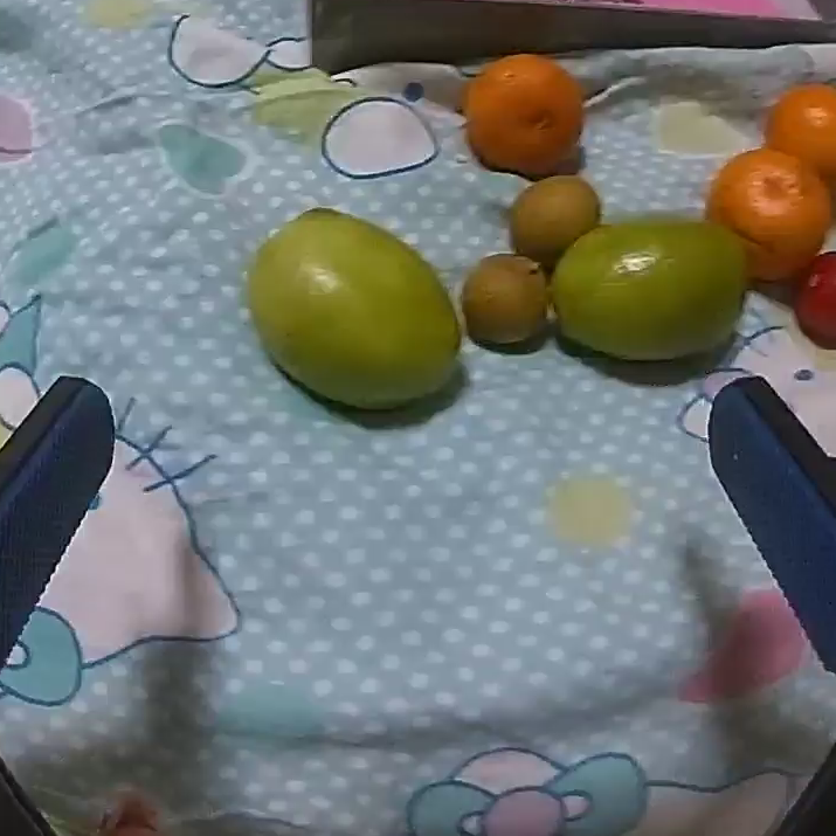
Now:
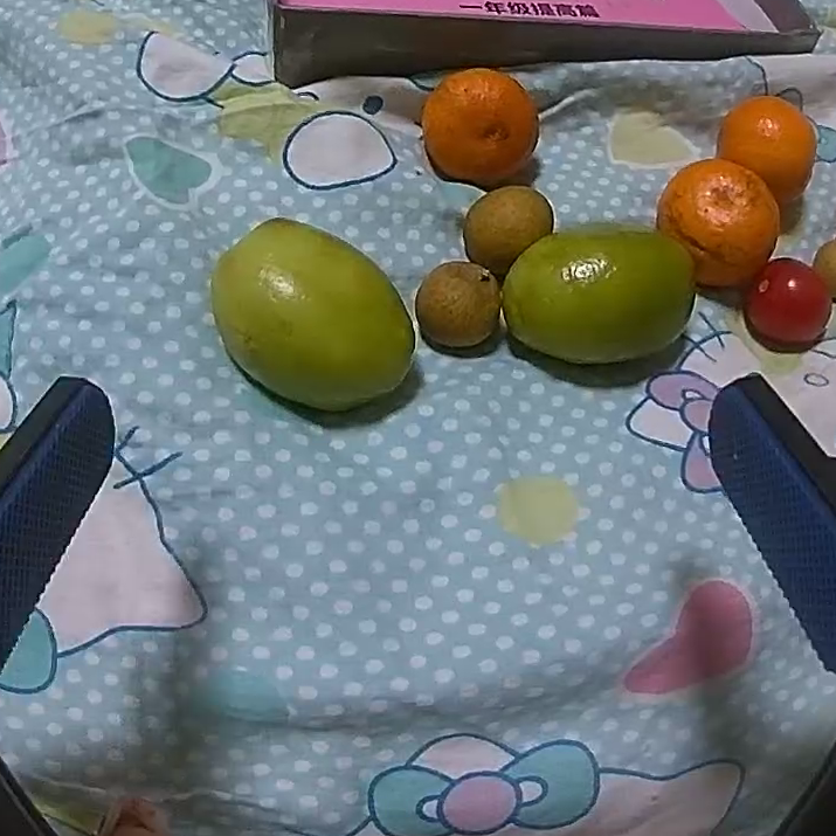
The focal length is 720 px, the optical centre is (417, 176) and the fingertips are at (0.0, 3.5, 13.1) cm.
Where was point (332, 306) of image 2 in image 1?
[374, 301]
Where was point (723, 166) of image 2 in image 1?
[772, 156]
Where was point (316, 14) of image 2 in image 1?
out of view
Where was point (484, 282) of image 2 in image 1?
[532, 275]
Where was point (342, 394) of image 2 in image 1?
[384, 393]
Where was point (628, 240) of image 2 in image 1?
[678, 232]
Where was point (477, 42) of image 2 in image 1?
[520, 28]
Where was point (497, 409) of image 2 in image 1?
[547, 408]
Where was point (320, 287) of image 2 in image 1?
[362, 280]
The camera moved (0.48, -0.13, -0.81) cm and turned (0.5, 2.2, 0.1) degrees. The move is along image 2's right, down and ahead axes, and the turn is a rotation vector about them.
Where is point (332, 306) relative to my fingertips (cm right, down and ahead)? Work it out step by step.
Match in image 1: (374, 301)
Lens distortion: too large to triangulate
Estimated depth ≈ 15.8 cm
Right of the camera = (x − centre x) × depth ÷ focal length = (332 − 417) × 15.8 ÷ 720 = -1.9 cm
Down from the camera = (y − centre y) × depth ÷ focal length = (306 − 176) × 15.8 ÷ 720 = 2.9 cm
Offset = (right, down, depth) − fingertips = (-1.9, 2.9, 15.8) − (0.0, 3.5, 13.1) = (-1.9, -0.6, 2.7) cm
If I closed now, would that point be between the fingertips? no
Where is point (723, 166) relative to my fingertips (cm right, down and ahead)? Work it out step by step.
Match in image 1: (772, 156)
Lens distortion: too large to triangulate
Estimated depth ≈ 21.6 cm
Right of the camera ≈ 9.8 cm
Down from the camera ≈ -0.3 cm
Offset = (right, down, depth) − fingertips = (9.8, -0.3, 21.6) − (0.0, 3.5, 13.1) = (9.8, -3.8, 8.5) cm
If I closed now, would that point be between the fingertips? no
